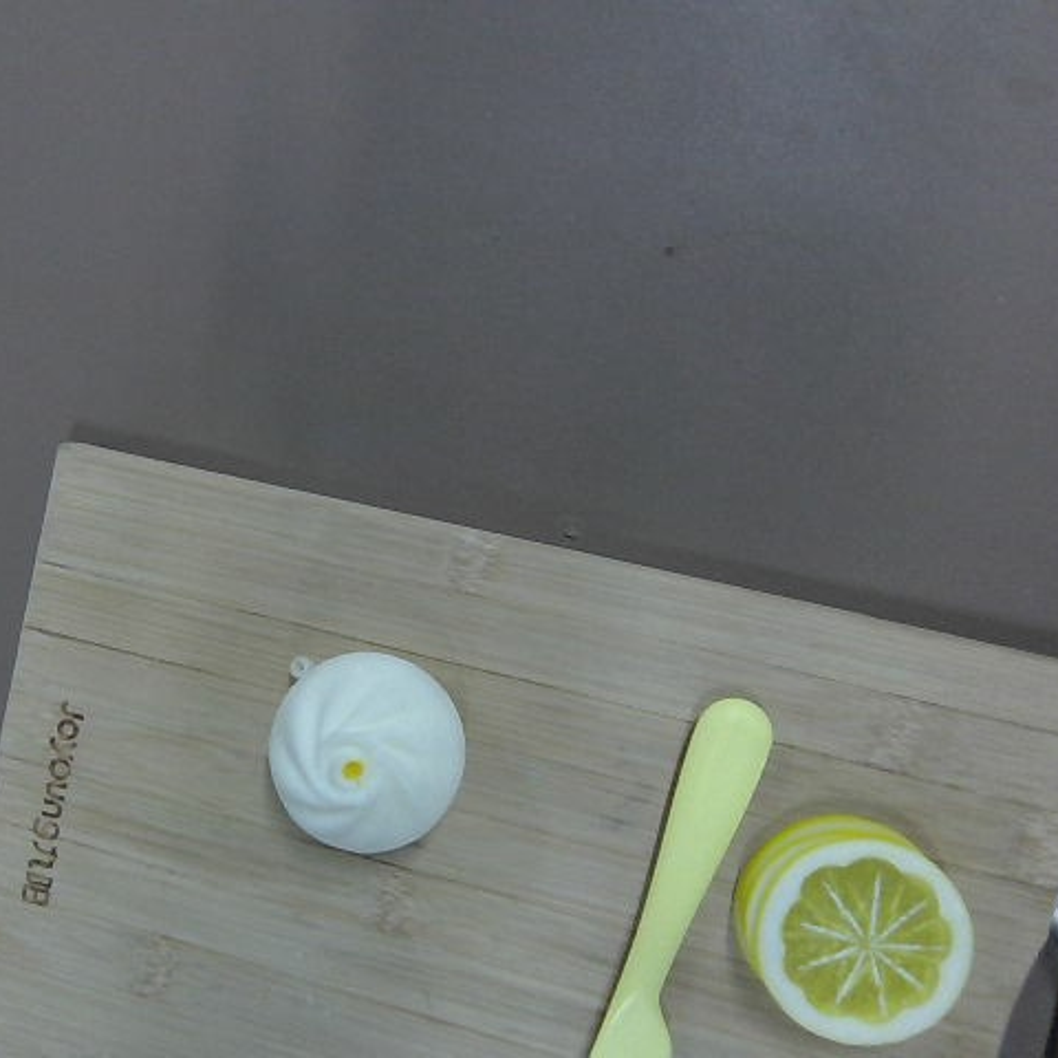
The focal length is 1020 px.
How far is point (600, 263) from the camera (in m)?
0.326
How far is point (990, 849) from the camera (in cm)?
29.3
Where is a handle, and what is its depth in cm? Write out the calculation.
Location: (732, 737)
Edge pixels: (649, 987), (745, 699)
Span in the image = sqrt((745 - 649)**2 + (987 - 699)**2) = 304 px
Actual span ~ 9.1 cm
Distance from the camera = focal length * actual span / span in the image = 1020 * 9.1 / 304 = 30.5 cm
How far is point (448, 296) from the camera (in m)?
0.334
